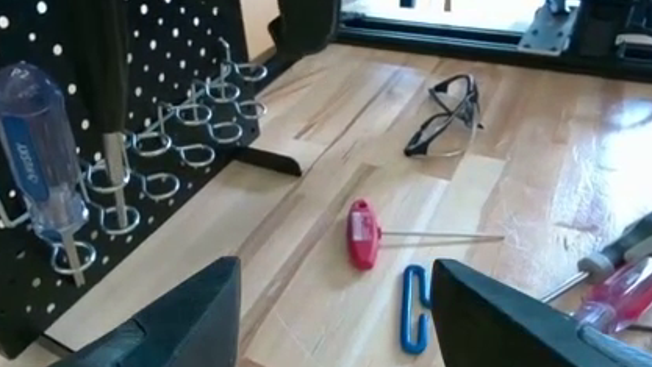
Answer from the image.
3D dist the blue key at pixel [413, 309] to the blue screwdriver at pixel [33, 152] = 0.265m
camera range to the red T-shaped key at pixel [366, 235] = 0.407m
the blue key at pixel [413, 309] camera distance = 0.361m
